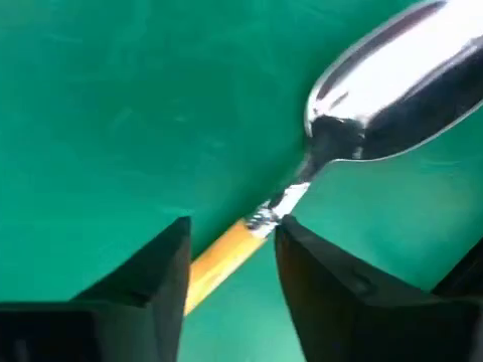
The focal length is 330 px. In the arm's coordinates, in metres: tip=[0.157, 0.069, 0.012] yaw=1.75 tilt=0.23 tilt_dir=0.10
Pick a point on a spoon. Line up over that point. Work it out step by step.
Spoon: pixel (425, 69)
Where the gripper would land: (240, 227)
Error right in the image ≈ 0.051 m
Error up in the image ≈ 0.051 m
Image right, in the arm's axes = (cos(yaw), sin(yaw)) = (cos(1.75), sin(1.75)) = (-0.178, 0.984)
Image up, in the arm's axes = (-sin(yaw), cos(yaw)) = (-0.984, -0.178)
Move = error right * image right + error up * image up = 0.051 * (-0.178, 0.984) + 0.051 * (-0.984, -0.178) = (-0.059, 0.041) m
Target = tip + move = (0.157, 0.069) + (-0.059, 0.041) = (0.098, 0.110) m
Length of the move = sqrt((-0.059)^2 + 0.041^2) = 0.072 m
Already lined up (within 0.02 m)? 0.072 >= 0.02, so no
